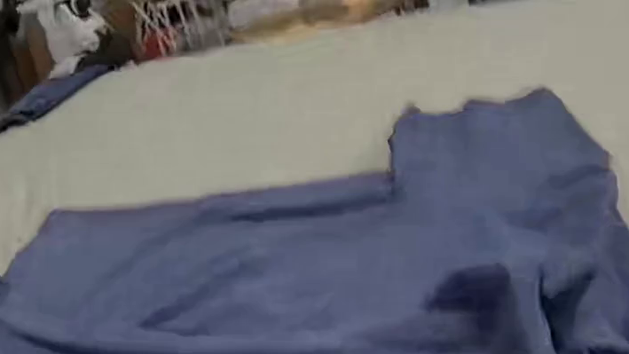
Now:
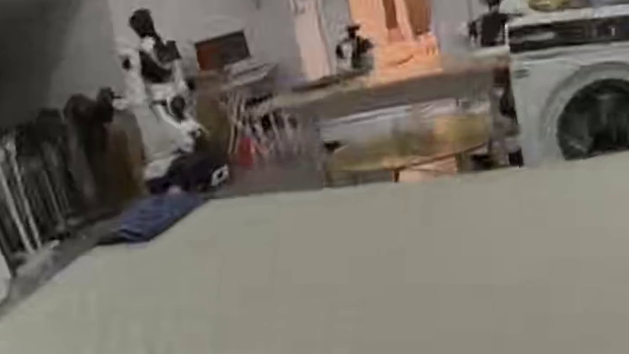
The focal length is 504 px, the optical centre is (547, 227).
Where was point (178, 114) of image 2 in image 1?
[83, 11]
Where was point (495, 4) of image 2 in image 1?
out of view
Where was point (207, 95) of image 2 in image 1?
out of view
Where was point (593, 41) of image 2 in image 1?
out of view
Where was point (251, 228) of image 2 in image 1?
[142, 88]
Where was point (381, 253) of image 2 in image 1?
[268, 88]
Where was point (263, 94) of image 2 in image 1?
out of view
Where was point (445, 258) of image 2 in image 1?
[332, 85]
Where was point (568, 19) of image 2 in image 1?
out of view
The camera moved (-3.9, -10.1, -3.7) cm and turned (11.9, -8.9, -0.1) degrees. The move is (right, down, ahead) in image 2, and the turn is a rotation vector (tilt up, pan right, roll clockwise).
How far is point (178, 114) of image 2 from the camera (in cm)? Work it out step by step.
Match in image 1: (83, 11)
Lens distortion: too large to triangulate
Depth by eye ≈ 325.1 cm
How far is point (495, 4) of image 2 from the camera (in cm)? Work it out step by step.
Match in image 1: out of view, so can't triangulate
Depth by eye ≈ 278.2 cm
